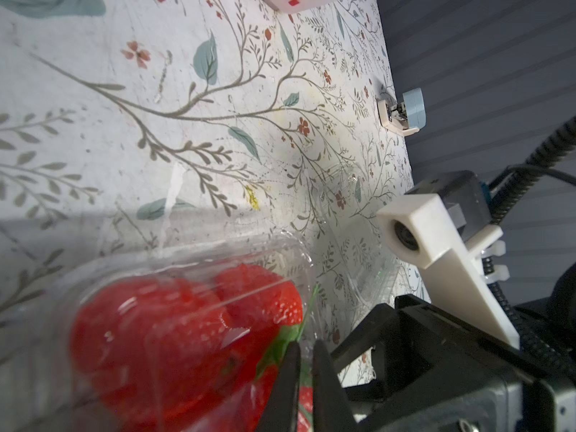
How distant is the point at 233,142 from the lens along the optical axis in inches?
5.66

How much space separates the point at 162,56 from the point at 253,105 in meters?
0.057

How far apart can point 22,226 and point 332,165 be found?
20.7cm

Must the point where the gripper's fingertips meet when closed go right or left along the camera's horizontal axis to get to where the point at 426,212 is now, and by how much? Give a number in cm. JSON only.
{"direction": "right", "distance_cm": 5.1}

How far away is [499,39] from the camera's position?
0.451 metres

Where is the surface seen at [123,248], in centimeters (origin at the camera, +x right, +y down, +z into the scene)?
(-6.1, 1.1, 9.5)

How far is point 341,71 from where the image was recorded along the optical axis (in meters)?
0.292

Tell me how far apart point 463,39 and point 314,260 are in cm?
59.6

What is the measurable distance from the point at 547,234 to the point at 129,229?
687mm

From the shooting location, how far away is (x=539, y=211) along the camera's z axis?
1.493 feet

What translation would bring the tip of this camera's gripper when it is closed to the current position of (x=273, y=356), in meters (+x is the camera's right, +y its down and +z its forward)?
(-0.012, 0.002, 0.002)

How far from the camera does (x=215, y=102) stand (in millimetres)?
138

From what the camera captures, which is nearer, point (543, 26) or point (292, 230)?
point (292, 230)

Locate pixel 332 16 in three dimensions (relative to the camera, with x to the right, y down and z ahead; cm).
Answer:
(5.5, -22.8, 29.2)

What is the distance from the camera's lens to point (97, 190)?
9.2 centimetres

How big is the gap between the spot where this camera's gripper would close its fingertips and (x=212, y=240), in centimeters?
6.6

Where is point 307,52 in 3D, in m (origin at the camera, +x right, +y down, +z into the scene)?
(0.020, -0.146, 0.231)

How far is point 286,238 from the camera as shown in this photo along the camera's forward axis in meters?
0.167

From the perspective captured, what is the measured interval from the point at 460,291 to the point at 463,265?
2.0 centimetres

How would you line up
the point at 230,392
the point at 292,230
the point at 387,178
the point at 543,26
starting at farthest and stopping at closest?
the point at 543,26, the point at 387,178, the point at 292,230, the point at 230,392

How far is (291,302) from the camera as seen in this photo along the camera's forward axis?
0.105 m

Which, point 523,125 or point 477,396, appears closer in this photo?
point 477,396

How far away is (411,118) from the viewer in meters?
0.391

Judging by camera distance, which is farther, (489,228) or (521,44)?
(521,44)

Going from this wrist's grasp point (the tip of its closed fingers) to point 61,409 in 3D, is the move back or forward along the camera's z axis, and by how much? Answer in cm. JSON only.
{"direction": "back", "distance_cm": 1.8}

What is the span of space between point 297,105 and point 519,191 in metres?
0.159

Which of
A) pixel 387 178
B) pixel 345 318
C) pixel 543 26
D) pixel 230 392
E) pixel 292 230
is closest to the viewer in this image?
pixel 230 392
